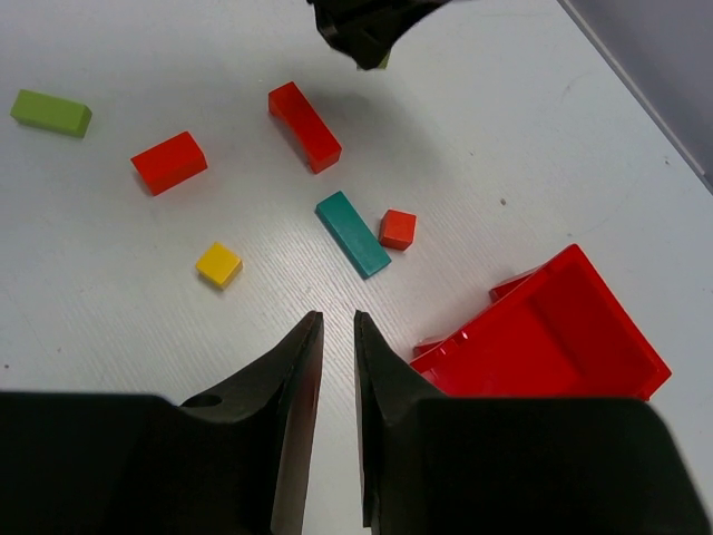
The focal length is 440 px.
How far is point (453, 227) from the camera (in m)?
0.40
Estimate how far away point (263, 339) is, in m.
0.34
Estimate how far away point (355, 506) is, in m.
0.33
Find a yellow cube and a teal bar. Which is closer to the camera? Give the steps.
Yellow cube: at (218, 264), depth ~ 32.8 cm
Teal bar: at (335, 211), depth ~ 36.7 cm
Depths: 32.8 < 36.7
Closer to the camera: yellow cube
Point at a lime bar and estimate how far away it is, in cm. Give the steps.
Position in the image: (38, 110)
Edge pixels: (47, 129), (55, 97)
Size in the image = sqrt((55 - 47)**2 + (129 - 97)**2) = 33 px
True size ~ 2.7 cm
Distance from the camera = focal length * true size / size in the image = 440 * 2.7 / 33 = 36.0 cm
